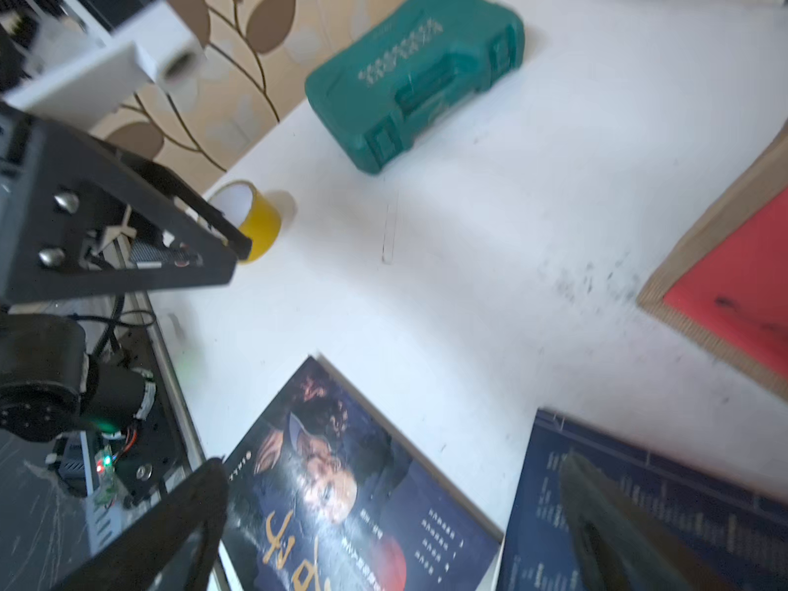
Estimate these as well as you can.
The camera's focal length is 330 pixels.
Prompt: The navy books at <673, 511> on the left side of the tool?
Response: no

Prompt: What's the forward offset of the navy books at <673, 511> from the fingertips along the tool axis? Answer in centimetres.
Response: 5.8 centimeters

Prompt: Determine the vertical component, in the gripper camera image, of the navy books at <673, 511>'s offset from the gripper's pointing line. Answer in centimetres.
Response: 10.7 centimeters down

